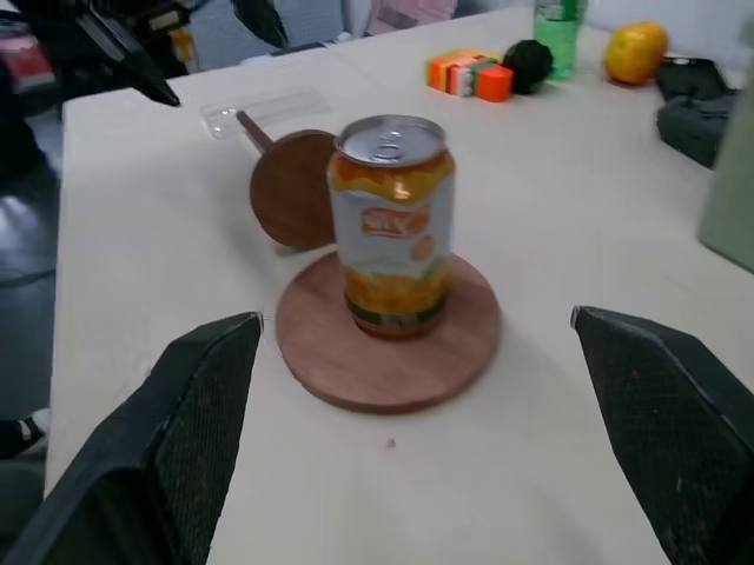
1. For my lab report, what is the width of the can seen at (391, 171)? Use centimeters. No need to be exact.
I'd say 6cm.
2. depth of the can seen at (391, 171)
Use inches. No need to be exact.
I'd estimate 8in.
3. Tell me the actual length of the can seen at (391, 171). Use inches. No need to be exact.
It's 5in long.
